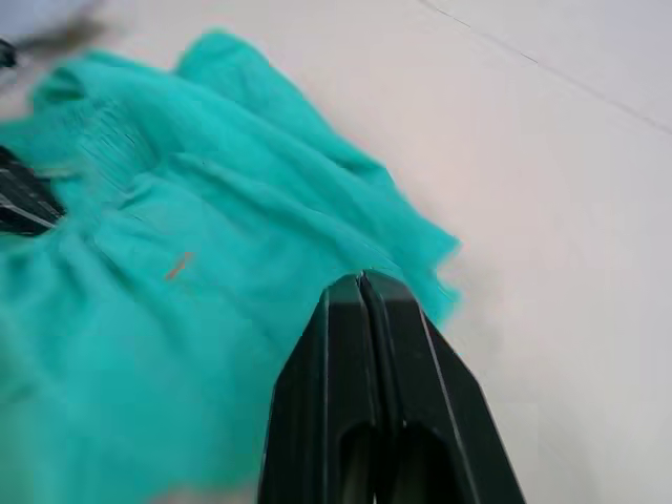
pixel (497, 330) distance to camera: 13 cm.
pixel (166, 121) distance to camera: 17 cm.
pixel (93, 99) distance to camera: 18 cm.
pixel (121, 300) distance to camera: 14 cm.
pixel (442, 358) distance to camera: 7 cm.
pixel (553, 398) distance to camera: 11 cm.
